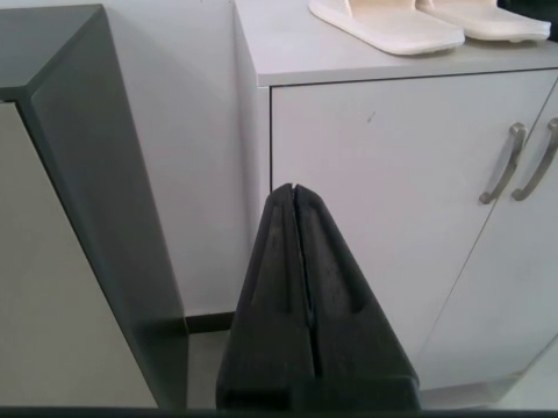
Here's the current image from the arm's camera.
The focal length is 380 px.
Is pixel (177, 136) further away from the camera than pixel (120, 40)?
yes
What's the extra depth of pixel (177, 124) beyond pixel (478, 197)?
Depth difference is 0.196 m.
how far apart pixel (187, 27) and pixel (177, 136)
About 0.163 m.
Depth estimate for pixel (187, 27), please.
0.478 m, roughly.
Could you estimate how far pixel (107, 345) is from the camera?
0.467 m or so.
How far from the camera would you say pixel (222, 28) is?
Looks like 0.485 m.
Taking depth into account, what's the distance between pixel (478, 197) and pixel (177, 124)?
roughly 0.415 m
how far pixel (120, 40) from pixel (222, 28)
Best guess: 0.131 m.
